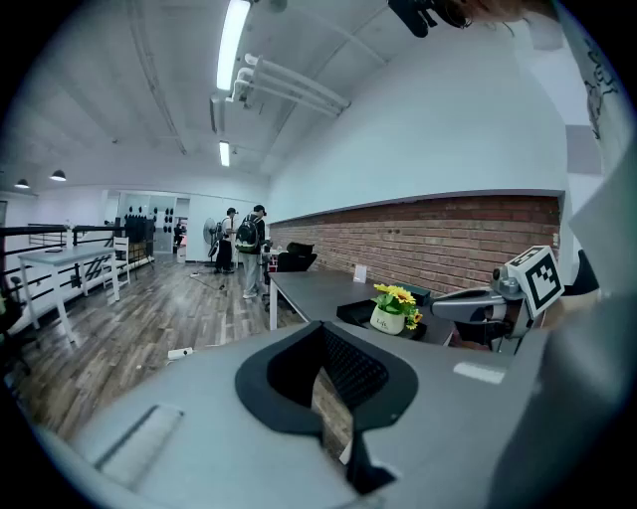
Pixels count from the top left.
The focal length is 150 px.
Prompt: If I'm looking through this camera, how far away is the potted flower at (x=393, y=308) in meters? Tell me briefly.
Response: About 0.5 m.

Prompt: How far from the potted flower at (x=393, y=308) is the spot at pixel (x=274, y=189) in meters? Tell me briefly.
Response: Somewhere around 4.0 m.

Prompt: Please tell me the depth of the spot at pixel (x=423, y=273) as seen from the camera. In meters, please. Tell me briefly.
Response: Estimated at 0.9 m.

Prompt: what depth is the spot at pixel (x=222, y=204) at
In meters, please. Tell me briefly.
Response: About 3.6 m.

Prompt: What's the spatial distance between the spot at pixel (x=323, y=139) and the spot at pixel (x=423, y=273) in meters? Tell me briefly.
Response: Around 2.0 m.

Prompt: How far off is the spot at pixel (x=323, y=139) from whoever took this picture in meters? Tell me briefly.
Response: The spot at pixel (x=323, y=139) sits about 1.8 m away.

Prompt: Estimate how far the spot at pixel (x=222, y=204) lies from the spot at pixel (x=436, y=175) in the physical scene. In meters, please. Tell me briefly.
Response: 4.6 m or so.

